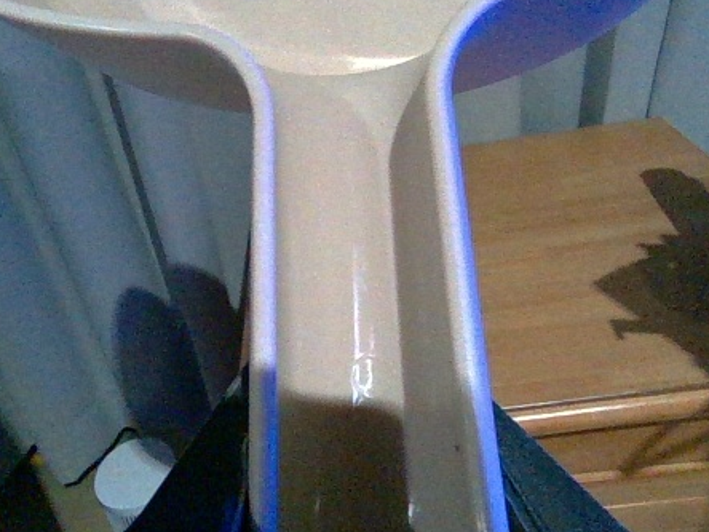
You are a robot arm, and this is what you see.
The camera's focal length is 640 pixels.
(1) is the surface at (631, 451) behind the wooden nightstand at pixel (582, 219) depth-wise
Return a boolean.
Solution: false
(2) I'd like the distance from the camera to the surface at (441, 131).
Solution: 8.8 cm
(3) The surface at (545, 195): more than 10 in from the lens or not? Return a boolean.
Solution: true
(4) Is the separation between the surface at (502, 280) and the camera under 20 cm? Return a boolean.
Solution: false
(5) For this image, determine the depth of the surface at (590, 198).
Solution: 66.4 cm
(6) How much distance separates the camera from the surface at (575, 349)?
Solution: 50.1 cm
